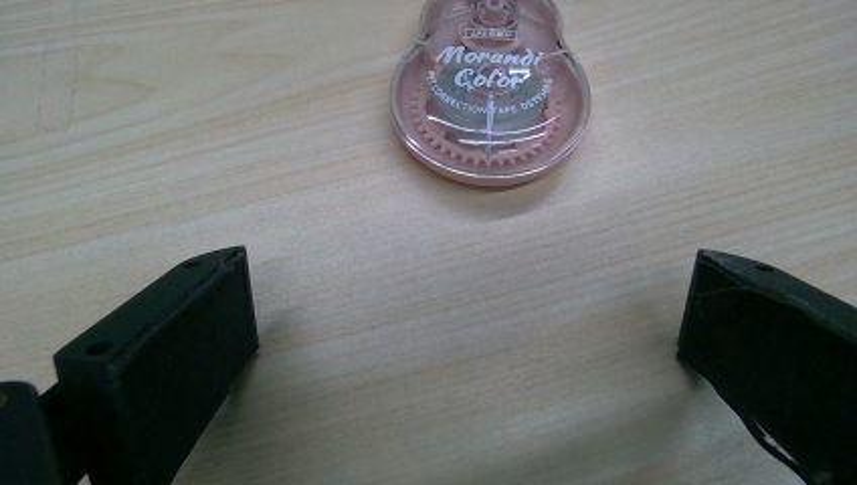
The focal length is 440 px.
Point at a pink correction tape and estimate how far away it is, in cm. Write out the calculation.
Pixel: (490, 95)
Endpoints: (393, 92), (589, 92)
Size in pixels = 589 - 393 = 196 px
Actual size ≈ 5.2 cm
Depth = focal length · actual size / size in pixels = 440 · 5.2 / 196 = 11.7 cm
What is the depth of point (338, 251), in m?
0.11
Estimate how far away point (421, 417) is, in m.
0.09
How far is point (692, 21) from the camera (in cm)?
14.4
